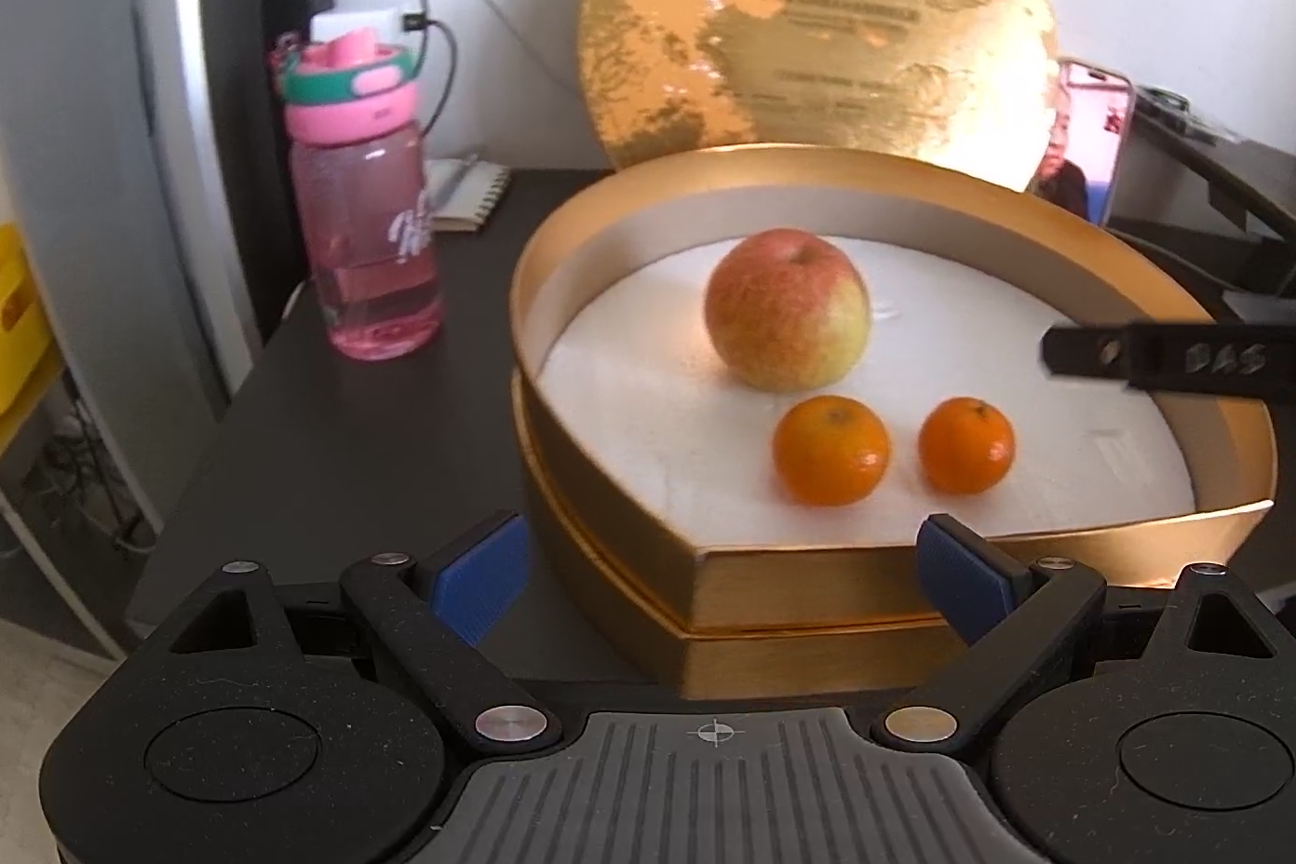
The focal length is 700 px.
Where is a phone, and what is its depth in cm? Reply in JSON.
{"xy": [1093, 99], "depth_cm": 54.8}
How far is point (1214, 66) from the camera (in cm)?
55.4
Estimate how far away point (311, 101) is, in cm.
26.2
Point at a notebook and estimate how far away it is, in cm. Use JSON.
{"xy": [467, 191], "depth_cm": 50.1}
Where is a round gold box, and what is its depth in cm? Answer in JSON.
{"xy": [706, 620], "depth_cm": 19.4}
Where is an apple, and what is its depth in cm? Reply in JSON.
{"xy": [783, 300], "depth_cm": 29.8}
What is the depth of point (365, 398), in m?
0.329
